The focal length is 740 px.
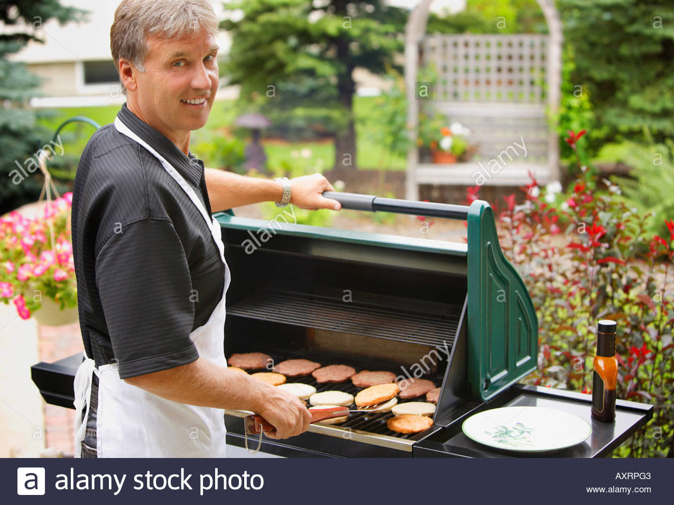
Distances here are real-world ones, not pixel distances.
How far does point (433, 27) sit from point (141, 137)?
989 centimetres

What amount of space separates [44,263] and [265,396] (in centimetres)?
171

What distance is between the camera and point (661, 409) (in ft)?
9.36

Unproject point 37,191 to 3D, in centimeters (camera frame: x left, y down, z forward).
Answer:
(362, -74, 891)

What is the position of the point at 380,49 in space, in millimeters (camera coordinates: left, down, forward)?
(-648, -3002, 10875)

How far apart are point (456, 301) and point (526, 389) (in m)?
0.39

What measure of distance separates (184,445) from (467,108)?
28.6 feet

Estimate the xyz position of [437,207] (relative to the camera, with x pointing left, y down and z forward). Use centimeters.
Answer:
(-28, -12, 206)

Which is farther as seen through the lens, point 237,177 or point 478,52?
point 478,52

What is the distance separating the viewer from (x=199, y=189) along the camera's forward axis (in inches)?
68.4

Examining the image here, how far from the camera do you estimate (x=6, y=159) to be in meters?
8.40

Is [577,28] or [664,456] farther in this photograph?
[577,28]

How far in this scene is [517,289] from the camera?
2.20m

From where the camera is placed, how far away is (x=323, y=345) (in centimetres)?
271

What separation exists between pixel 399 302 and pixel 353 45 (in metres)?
8.96

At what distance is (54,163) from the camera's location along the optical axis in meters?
8.69

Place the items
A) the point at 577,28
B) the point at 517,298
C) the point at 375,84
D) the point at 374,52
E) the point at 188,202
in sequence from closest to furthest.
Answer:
the point at 188,202
the point at 517,298
the point at 577,28
the point at 374,52
the point at 375,84

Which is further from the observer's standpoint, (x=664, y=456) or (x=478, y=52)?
(x=478, y=52)

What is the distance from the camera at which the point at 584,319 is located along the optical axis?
3.07 meters

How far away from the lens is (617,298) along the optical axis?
332 centimetres

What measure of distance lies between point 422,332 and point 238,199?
74cm

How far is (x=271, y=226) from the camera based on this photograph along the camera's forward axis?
8.43 feet

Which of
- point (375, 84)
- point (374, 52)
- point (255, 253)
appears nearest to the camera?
point (255, 253)
